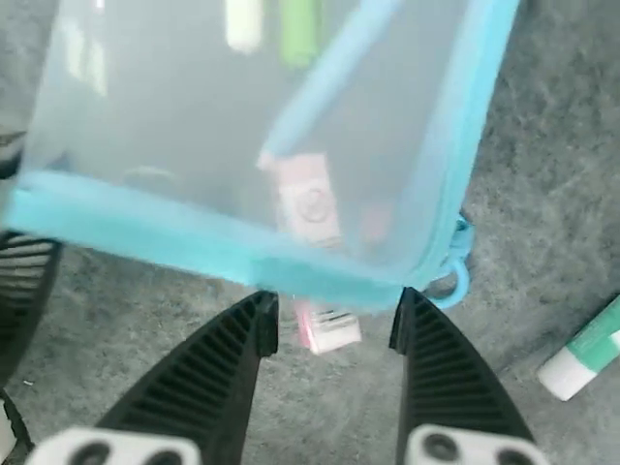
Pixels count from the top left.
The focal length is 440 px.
Find the distance between the surface at (562, 304) and the camera. [cm] Round it.

roughly 23 cm

How far away from the viewer does the surface at (145, 313) sit, in cm? Round it.

roughly 23 cm

Let me check the distance from the surface at (76, 403) to the surface at (556, 50). [cm] Round it.

roughly 31 cm

Which one is deeper in the image, the surface at (237, 119) or the surface at (76, 403)?

the surface at (76, 403)

How far does the surface at (356, 404) lie from the point of view of this shot, in cm? Round it.

roughly 25 cm

Tell me the distance from the viewpoint to the surface at (556, 50). [cm] Round it.

roughly 19 cm

Along the viewing direction, how far away is the surface at (394, 111), in cm? Round it.

roughly 18 cm

Measure the straight-line distance from the surface at (356, 404) to the surface at (394, 111). [cm] Round it.

roughly 17 cm

